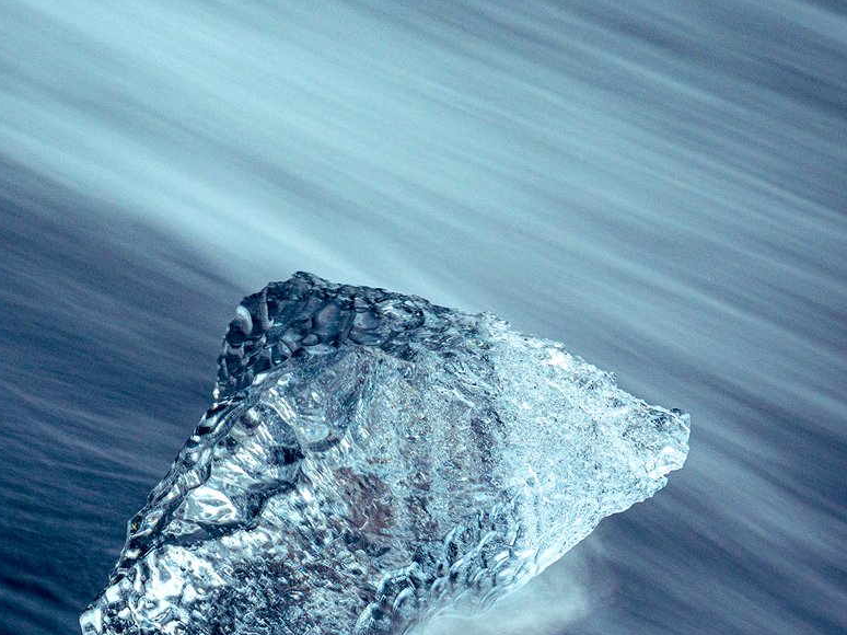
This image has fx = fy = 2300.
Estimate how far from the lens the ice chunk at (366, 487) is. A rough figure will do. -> 205 cm
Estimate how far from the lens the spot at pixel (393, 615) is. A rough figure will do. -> 206 cm
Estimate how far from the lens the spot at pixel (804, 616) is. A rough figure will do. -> 251 cm
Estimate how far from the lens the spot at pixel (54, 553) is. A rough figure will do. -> 218 cm
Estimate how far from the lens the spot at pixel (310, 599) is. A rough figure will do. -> 202 cm
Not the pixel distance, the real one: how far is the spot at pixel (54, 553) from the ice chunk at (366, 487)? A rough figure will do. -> 33 cm
